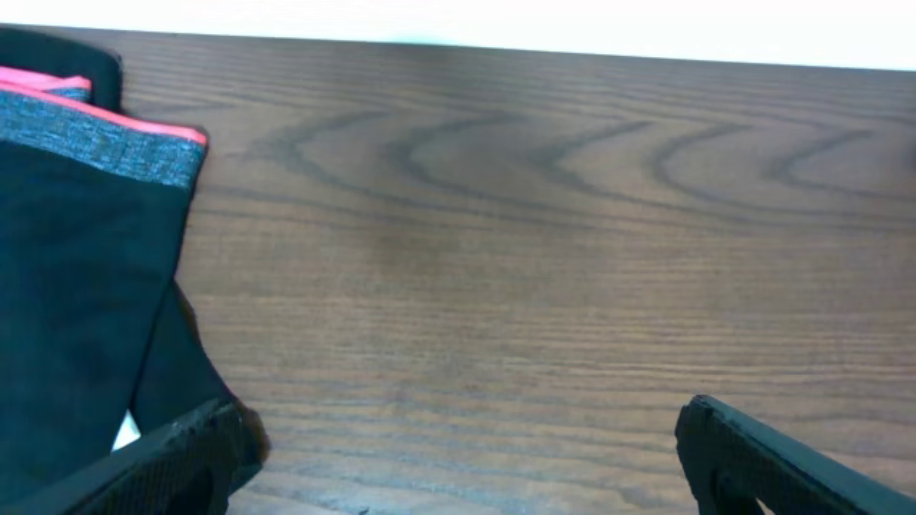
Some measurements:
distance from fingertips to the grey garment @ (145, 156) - 33.1 centimetres
